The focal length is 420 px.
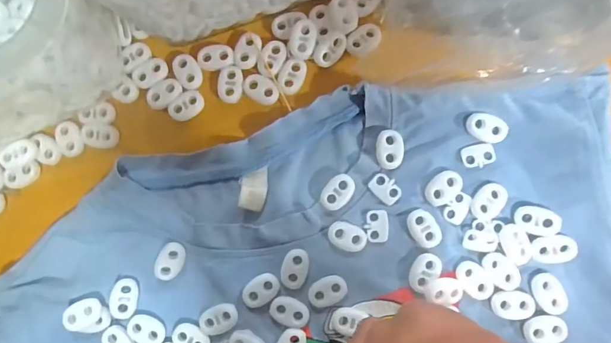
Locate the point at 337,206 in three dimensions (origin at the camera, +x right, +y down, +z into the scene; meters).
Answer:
(0.018, 0.020, 0.241)

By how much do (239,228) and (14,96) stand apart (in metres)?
0.132

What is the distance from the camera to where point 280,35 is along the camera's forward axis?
0.820 ft

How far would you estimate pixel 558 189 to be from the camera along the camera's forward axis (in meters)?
0.236

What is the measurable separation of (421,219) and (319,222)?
5.7 centimetres

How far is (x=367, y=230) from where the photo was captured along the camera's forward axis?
24.1cm

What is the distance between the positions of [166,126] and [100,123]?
0.127ft

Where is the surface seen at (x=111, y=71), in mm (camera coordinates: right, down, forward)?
(-109, -57, 231)

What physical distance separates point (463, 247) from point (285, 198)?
0.105 meters

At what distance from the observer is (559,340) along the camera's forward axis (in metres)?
0.232

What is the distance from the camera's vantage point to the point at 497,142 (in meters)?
0.243

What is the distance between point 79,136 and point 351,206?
167mm

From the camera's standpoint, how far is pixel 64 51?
195mm

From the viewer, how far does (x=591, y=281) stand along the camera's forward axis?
236mm

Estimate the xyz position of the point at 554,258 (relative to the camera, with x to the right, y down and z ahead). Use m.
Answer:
(0.136, 0.048, 0.235)

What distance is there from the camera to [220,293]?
0.244 m

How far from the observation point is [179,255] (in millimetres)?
238

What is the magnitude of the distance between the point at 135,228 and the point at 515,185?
0.725 ft
